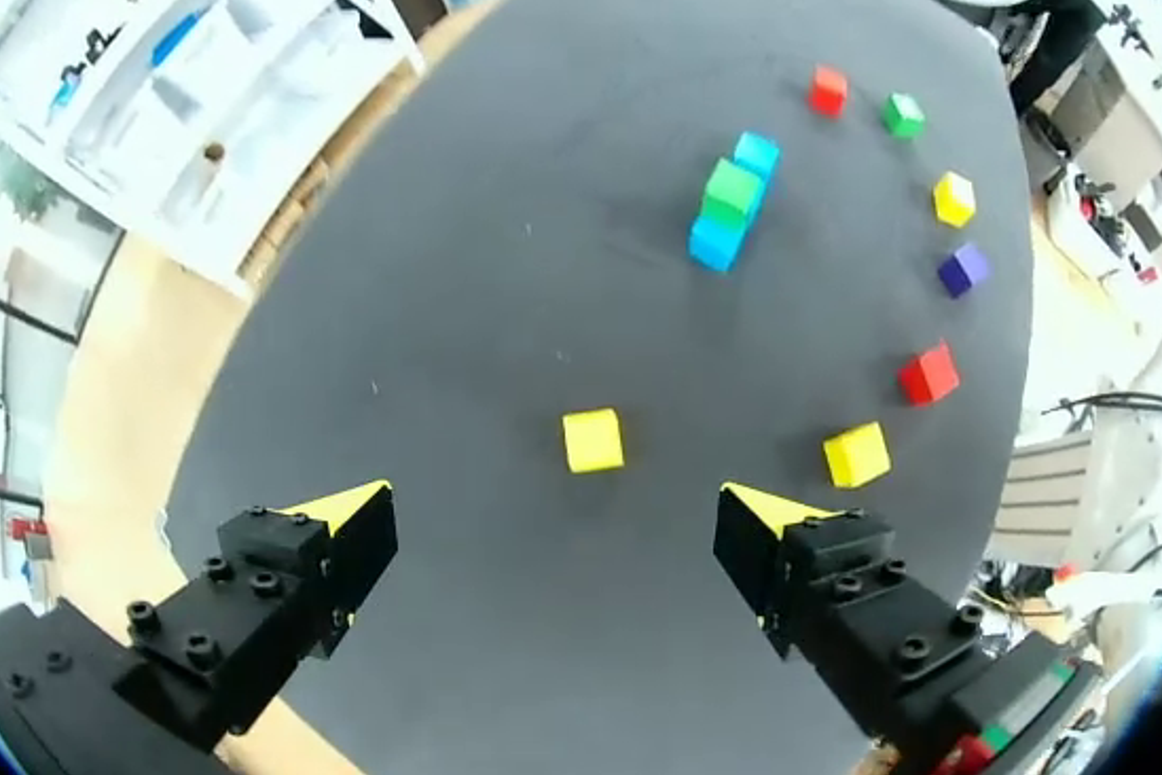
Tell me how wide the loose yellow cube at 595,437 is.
0.03 m
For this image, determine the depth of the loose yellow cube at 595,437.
0.25 m
